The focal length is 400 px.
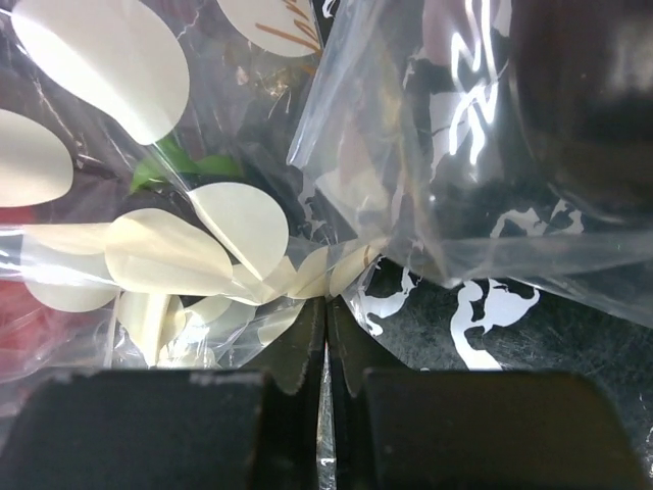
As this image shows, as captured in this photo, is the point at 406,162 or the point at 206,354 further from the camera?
the point at 206,354

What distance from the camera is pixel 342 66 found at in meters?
0.128

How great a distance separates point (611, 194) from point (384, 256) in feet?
0.232

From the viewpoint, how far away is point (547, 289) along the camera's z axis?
12.1cm

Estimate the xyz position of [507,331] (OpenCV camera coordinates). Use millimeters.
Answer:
(59, 27, 133)

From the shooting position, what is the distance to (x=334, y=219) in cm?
14.9

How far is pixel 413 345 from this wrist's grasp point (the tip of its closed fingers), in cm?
3.9

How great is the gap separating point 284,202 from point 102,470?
131 mm

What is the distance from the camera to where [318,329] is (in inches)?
4.24

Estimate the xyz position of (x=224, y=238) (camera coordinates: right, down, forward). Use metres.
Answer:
(-0.037, -0.004, 0.142)

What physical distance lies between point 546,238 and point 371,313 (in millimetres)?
70

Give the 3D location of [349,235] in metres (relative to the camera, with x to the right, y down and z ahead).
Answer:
(0.007, -0.005, 0.147)

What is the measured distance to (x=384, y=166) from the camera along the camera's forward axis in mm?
132

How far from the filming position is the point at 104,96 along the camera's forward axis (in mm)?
145

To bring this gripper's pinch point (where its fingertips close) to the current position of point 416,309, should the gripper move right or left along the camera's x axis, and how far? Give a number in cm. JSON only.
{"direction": "right", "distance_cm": 3.4}

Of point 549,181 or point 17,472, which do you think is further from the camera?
point 549,181

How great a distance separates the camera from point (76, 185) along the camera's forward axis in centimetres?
16.0

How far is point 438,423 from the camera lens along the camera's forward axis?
0.031 metres

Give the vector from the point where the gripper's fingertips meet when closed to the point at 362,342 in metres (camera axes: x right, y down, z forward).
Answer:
(0.010, 0.003, -0.052)

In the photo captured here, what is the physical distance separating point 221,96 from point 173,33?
2.9 cm

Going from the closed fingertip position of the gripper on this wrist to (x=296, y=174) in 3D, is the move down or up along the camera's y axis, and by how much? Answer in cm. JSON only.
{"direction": "up", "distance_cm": 4.8}

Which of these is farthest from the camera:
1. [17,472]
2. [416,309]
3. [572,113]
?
[416,309]

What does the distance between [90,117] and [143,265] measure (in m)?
0.064

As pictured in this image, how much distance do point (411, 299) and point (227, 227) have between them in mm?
72

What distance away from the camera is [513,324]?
0.131 metres

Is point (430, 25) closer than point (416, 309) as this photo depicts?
Yes

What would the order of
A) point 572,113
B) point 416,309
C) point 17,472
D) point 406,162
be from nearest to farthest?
point 17,472, point 572,113, point 406,162, point 416,309
